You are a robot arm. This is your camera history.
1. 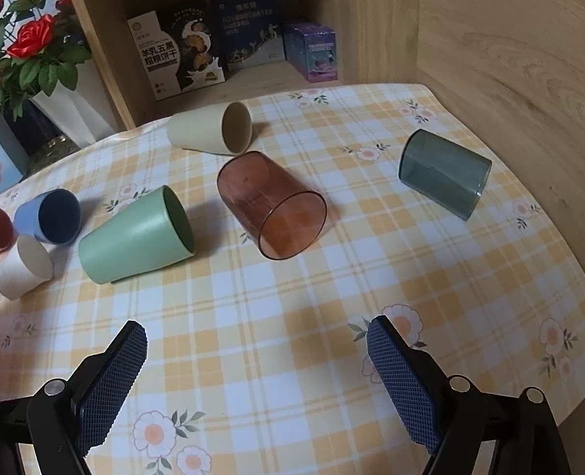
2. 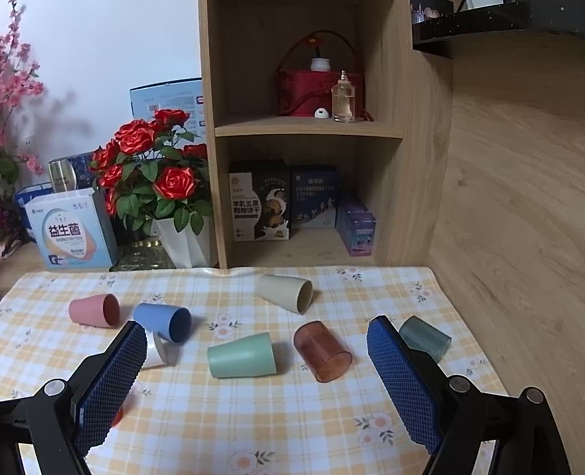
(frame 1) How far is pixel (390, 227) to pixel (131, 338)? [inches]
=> ~10.1 inches
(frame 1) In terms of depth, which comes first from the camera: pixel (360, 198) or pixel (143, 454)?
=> Pixel (143, 454) is closer.
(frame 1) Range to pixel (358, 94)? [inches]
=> 18.4 inches from the camera.
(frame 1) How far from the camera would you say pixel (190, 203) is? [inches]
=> It's roughly 13.0 inches from the lens.
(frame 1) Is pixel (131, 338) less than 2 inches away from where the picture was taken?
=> no
